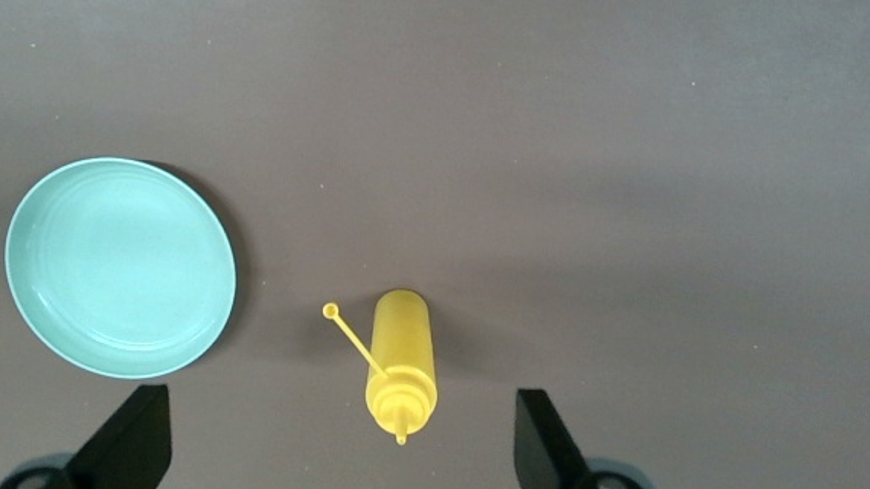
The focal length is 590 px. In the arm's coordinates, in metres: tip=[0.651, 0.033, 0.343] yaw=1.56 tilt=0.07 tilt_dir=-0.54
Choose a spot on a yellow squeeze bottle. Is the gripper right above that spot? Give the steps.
Yellow squeeze bottle: at (401, 386)
Going straight down, the gripper lands at: (383, 186)
Error right in the picture ≈ 0.013 m
Error up in the picture ≈ -0.108 m
Picture right, in the arm's axes = (cos(yaw), sin(yaw)) = (cos(1.56), sin(1.56)) = (0.011, 1.000)
Picture up, in the arm's axes = (-sin(yaw), cos(yaw)) = (-1.000, 0.011)
Move = error right × picture right + error up × picture up = 0.013 × (0.011, 1.000) + (-0.108) × (-1.000, 0.011) = (0.108, 0.012) m
Target = tip + move = (0.651, 0.033) + (0.108, 0.012) = (0.759, 0.045) m
Length of the move = √(0.108² + 0.012²) = 0.109 m
Lined up (within 0.02 m)? 0.109 ≥ 0.02, so no
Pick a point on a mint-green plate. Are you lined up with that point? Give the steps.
Mint-green plate: at (119, 256)
Going straight down, the gripper lands at: (383, 186)
Error right in the picture ≈ -0.233 m
Error up in the picture ≈ -0.061 m
Picture right, in the arm's axes = (cos(yaw), sin(yaw)) = (cos(1.56), sin(1.56)) = (0.011, 1.000)
Picture up, in the arm's axes = (-sin(yaw), cos(yaw)) = (-1.000, 0.011)
Move = error right × picture right + error up × picture up = -0.233 × (0.011, 1.000) + (-0.061) × (-1.000, 0.011) = (0.058, -0.234) m
Target = tip + move = (0.651, 0.033) + (0.058, -0.234) = (0.709, -0.201) m
Length of the move = √(0.058² + (-0.234)²) = 0.241 m
Lined up (within 0.02 m)? 0.241 ≥ 0.02, so no
